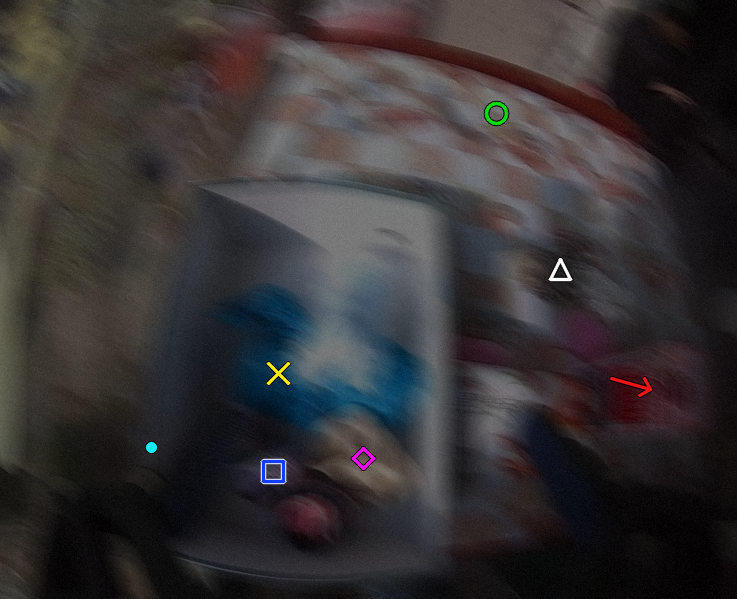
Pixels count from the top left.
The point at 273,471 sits 22 cm from the camera.
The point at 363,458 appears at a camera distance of 22 cm.
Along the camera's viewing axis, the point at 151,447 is 17 cm out.
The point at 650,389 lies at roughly 20 cm from the camera.
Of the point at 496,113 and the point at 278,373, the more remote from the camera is the point at 496,113.
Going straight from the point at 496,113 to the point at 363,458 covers 54 cm.
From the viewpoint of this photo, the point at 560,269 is 30 cm away.
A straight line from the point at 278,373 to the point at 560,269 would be 29 cm long.
